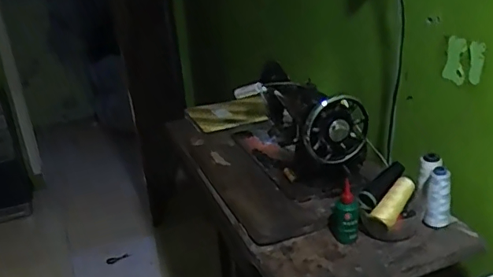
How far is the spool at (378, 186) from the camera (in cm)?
97.2
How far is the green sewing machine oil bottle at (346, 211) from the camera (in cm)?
93.8
